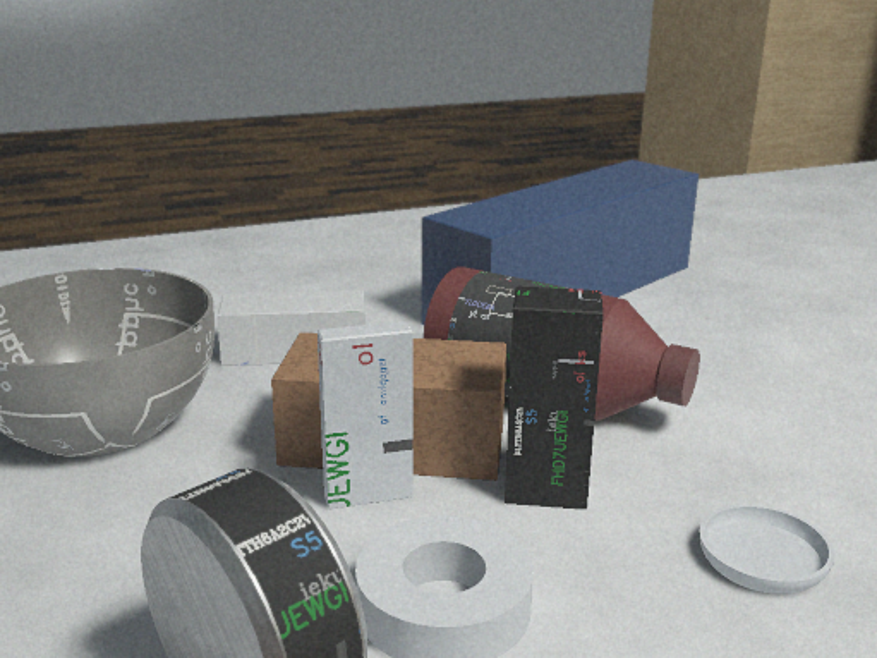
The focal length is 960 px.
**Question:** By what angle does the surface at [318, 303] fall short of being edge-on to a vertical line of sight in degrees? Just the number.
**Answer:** 89

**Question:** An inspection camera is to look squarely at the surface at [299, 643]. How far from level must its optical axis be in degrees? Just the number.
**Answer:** 22

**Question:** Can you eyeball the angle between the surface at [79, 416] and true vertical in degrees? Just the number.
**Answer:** 16

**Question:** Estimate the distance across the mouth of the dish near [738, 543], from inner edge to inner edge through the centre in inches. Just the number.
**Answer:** 1.9

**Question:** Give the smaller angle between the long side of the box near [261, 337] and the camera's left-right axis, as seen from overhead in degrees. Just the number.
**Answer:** 6

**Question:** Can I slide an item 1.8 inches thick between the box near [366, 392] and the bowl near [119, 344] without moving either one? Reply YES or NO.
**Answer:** YES

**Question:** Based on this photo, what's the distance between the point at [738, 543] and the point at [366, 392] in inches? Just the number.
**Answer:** 6.8

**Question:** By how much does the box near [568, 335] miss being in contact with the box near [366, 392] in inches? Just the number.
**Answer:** 1.7

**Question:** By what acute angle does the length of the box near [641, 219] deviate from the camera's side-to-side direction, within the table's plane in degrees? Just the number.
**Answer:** 44

